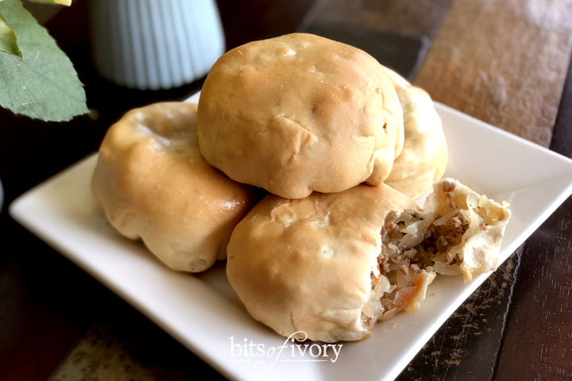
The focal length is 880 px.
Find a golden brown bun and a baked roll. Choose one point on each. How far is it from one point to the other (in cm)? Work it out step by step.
Golden brown bun: at (299, 116), depth ~ 39.8 cm
Baked roll: at (357, 255), depth ~ 39.1 cm
Gap in the image plane ~ 6.8 cm
Depth gap = 39.8 - 39.1 = 0.7 cm
Total distance = sqrt(gap in the image plane**2 + depth gap**2) = sqrt(6.8**2 + 0.7**2) = 6.8 cm
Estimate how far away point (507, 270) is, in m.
0.454
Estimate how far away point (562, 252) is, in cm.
46.3
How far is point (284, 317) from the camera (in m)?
0.392
